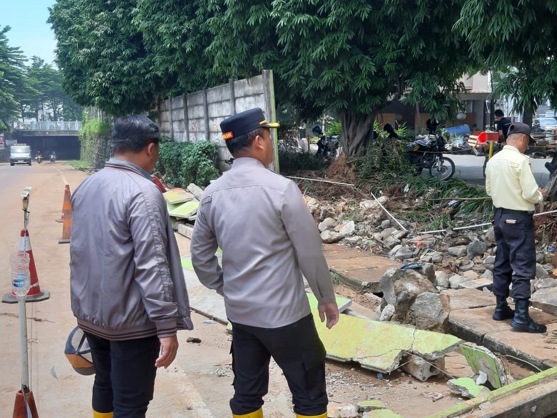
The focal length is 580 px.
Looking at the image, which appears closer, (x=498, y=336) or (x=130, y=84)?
(x=498, y=336)

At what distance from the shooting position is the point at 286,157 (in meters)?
14.9

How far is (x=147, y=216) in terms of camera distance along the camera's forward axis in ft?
7.95

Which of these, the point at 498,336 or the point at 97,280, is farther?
the point at 498,336

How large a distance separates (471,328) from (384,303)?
84 centimetres

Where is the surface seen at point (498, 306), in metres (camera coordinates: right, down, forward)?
(1.91, 0.85, 4.93)

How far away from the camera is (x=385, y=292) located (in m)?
5.38

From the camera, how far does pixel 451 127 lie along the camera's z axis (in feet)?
51.6

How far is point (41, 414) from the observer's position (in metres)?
3.64

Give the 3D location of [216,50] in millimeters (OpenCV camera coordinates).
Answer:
(-1334, -3444, 12587)

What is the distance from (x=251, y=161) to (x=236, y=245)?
1.30 ft

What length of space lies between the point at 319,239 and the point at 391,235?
5.91 meters

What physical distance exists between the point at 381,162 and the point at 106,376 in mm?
8781

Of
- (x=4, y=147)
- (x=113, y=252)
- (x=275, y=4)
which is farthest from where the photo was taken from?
(x=4, y=147)

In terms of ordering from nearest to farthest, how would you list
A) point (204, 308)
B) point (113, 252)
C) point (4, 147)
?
point (113, 252) < point (204, 308) < point (4, 147)

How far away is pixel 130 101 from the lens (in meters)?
19.8

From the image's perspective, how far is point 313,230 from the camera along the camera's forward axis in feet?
8.34

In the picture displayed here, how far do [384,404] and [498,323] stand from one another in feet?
5.70

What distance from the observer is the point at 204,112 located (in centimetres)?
1628

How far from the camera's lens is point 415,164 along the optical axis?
12.0m

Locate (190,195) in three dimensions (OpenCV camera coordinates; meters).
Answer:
(-1.74, -0.26, 11.48)

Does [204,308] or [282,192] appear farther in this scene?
[204,308]

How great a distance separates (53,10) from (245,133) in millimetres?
30220
